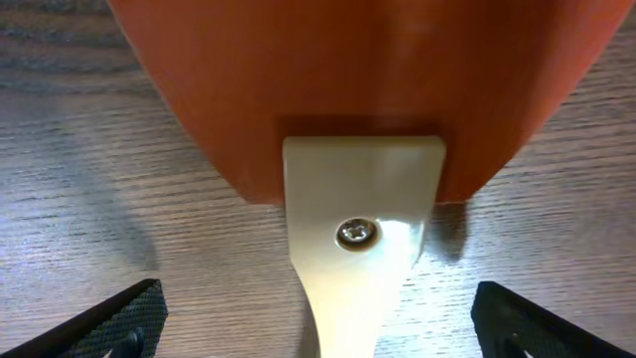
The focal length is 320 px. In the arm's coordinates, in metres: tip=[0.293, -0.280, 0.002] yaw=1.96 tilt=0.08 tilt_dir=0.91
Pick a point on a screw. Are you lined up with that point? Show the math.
Screw: pixel (357, 232)
Where the gripper would land: (314, 296)
Offset right in the image ≈ 0.010 m
Offset up in the image ≈ 0.027 m
Image right, in the arm's axes = (cos(yaw), sin(yaw)) = (cos(1.96), sin(1.96)) = (-0.379, 0.925)
Image up, in the arm's axes = (-sin(yaw), cos(yaw)) = (-0.925, -0.379)
Move = offset right × image right + offset up × image up = 0.010 × (-0.379, 0.925) + 0.027 × (-0.925, -0.379) = (-0.029, -0.001) m
Target = tip + move = (0.293, -0.280) + (-0.029, -0.001) = (0.264, -0.281) m
Distance to move = √((-0.029)² + (-0.001)²) = 0.029 m
Lined up (within 0.02 m)? 0.029 ≥ 0.02, so no
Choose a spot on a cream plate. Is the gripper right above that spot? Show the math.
Cream plate: pixel (363, 268)
Where the gripper would land: (314, 296)
Offset right in the image ≈ 0.013 m
Offset up in the image ≈ 0.015 m
Image right, in the arm's axes = (cos(yaw), sin(yaw)) = (cos(1.96), sin(1.96)) = (-0.379, 0.925)
Image up, in the arm's axes = (-sin(yaw), cos(yaw)) = (-0.925, -0.379)
Move = offset right × image right + offset up × image up = 0.013 × (-0.379, 0.925) + 0.015 × (-0.925, -0.379) = (-0.019, 0.006) m
Target = tip + move = (0.293, -0.280) + (-0.019, 0.006) = (0.274, -0.274) m
Distance to move = √((-0.019)² + 0.006²) = 0.01992 m
Lined up (within 0.02 m)? 0.01992 < 0.02, so yes
